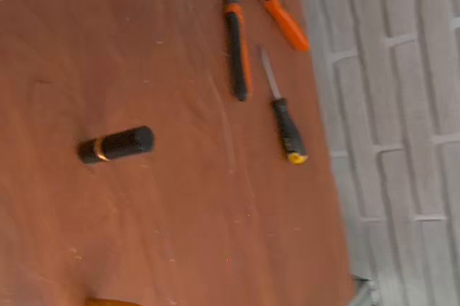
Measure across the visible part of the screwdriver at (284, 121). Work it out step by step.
Real size ≈ 15.9 cm
Opposite edges: (260, 47), (299, 163)
Size in the image = √((299 - 260)² + (163 - 47)²) = 122 px
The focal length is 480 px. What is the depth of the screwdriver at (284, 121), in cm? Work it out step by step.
Depth = focal length · real size / size in the image = 480 · 15.9 / 122 = 62.6 cm
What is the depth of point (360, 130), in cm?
78.1
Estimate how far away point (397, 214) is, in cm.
78.3
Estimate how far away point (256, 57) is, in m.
0.632
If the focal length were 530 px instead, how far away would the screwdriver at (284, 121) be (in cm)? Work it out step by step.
Depth = focal length · real size / size in the image = 530 · 15.9 / 122 = 69.1 cm
